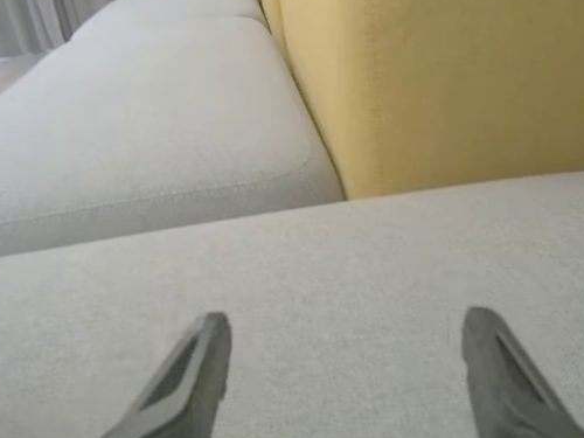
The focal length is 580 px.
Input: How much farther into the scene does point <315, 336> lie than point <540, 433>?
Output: 243 mm.
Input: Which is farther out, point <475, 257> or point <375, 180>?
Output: Point <375, 180>.
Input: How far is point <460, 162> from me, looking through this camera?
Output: 602 mm.
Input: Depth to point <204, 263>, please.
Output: 414 mm.
